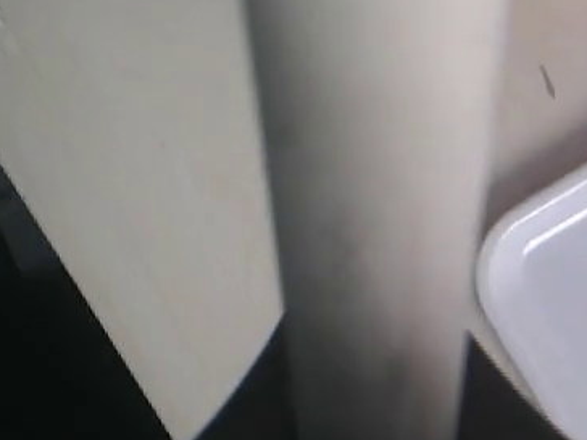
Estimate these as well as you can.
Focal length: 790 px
Q: what depth is pixel [526, 144] at
Use mm. No need to be exact. Write numbers in words.
A: Three hundred thirteen millimetres.
Q: what depth is pixel [518, 173] at
Use mm. No need to be exact. Write numbers in words.
A: Three hundred fifteen millimetres.
Q: what depth is pixel [526, 189] at
Use mm. No need to be exact. Write numbers in words.
A: Three hundred fifteen millimetres.
